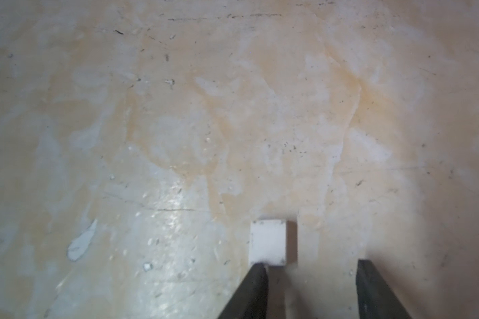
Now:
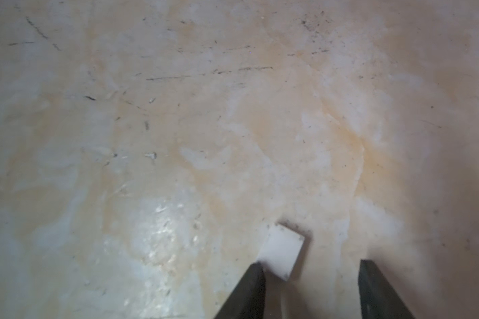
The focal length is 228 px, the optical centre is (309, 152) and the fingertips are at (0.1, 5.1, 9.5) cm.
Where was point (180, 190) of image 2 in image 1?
[194, 111]
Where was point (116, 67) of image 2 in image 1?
[142, 8]
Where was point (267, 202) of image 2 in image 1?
[269, 126]
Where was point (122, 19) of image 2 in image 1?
out of view
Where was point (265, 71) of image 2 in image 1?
[274, 17]
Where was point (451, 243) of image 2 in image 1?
[435, 172]
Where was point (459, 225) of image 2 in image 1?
[445, 158]
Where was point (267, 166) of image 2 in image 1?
[271, 97]
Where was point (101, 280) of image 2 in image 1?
[124, 176]
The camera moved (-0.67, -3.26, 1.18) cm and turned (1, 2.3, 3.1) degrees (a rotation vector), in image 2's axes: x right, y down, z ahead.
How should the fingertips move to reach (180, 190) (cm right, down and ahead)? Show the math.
Same point in image 1: (194, 111)
Lens distortion: small, but non-square pixels can throw off triangulation
Depth ≈ 11.1 cm
Right of the camera = (x - centre x) · depth / focal length = (180 - 309) · 11.1 / 228 = -6.3 cm
Down from the camera = (y - centre y) · depth / focal length = (190 - 152) · 11.1 / 228 = 1.9 cm
From the fingertips = (right, down, depth) - fingertips = (-6.3, 1.9, 11.1) - (0.1, 5.1, 9.5) = (-6.4, -3.2, 1.6) cm
Between the fingers? no
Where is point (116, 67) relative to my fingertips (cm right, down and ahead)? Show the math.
Same point in image 1: (142, 8)
Lens distortion: small, but non-square pixels can throw off triangulation
Depth ≈ 13.4 cm
Right of the camera ≈ -11.4 cm
Down from the camera ≈ -4.7 cm
From the fingertips = (right, down, depth) - fingertips = (-11.4, -4.7, 13.4) - (0.1, 5.1, 9.5) = (-11.5, -9.8, 3.9) cm
Between the fingers? no
